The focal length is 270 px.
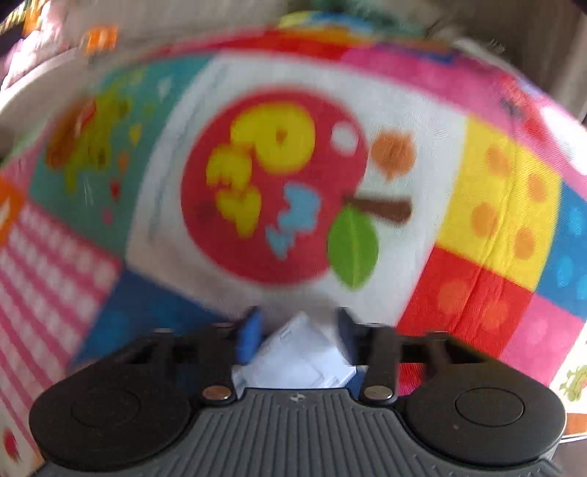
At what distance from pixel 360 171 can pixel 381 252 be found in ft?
0.163

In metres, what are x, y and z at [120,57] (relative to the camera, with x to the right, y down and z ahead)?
(-0.629, -0.679, 0.644)

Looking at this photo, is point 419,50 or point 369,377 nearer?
point 369,377

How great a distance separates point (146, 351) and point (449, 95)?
227 millimetres

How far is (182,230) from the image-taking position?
173 mm

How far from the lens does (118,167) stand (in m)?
0.177

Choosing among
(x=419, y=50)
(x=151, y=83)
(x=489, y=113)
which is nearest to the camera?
(x=489, y=113)

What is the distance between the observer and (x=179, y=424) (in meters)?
0.044

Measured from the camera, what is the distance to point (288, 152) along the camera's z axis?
16.0 cm

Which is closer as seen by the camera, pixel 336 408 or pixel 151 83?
pixel 336 408

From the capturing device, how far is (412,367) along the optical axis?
0.146 metres

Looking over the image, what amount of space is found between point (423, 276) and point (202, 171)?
156mm

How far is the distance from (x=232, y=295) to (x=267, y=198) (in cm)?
6.6

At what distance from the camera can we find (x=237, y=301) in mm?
172

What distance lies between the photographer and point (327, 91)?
0.158 meters

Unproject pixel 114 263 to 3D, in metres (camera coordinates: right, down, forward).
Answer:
(-0.143, 0.012, 0.180)

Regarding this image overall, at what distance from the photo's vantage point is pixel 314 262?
6.44 inches
